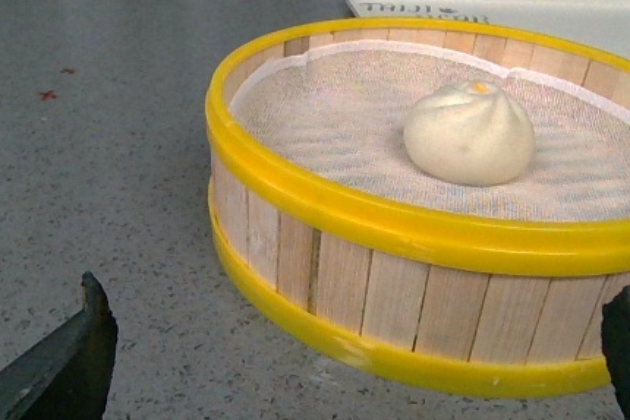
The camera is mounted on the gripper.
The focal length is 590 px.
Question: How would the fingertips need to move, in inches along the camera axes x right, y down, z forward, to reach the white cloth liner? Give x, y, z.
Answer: (0.0, -2.5, 8.2)

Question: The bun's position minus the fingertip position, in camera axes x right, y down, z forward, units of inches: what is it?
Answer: (2.5, -2.0, 5.8)

